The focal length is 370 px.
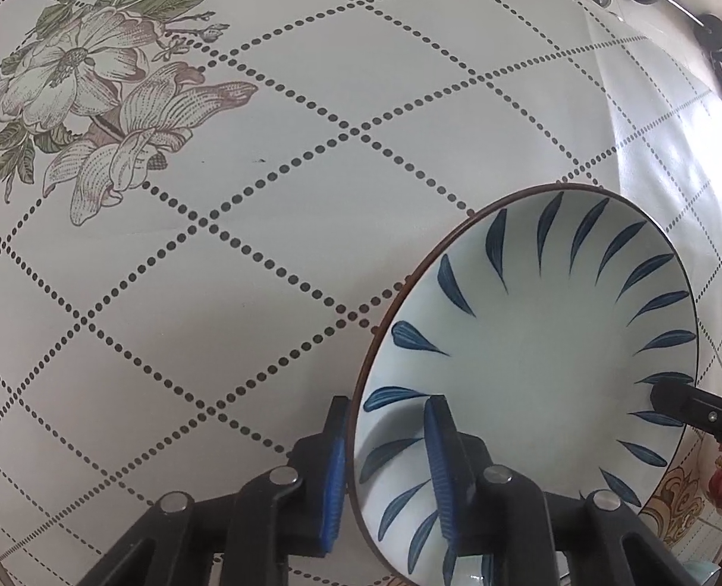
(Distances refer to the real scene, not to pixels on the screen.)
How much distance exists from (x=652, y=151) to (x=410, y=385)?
0.195 metres

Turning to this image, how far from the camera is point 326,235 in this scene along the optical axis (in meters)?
0.126

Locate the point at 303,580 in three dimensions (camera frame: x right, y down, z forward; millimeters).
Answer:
(-30, 134, 130)

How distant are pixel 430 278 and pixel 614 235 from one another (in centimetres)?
8.9

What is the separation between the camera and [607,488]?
142 mm

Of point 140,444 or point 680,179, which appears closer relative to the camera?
point 140,444

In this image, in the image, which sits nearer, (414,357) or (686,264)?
(414,357)

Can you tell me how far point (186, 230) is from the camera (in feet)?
0.389

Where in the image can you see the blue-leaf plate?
(532,381)

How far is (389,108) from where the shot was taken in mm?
128

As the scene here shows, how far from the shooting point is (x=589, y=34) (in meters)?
0.143

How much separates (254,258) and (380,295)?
0.153ft

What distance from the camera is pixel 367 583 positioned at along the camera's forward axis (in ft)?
0.443

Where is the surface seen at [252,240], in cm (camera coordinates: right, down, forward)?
(-3.8, -1.8, 12.2)

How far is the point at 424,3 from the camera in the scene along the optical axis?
0.418ft

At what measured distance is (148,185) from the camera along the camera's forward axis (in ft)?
0.378

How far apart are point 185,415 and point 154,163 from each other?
95 millimetres
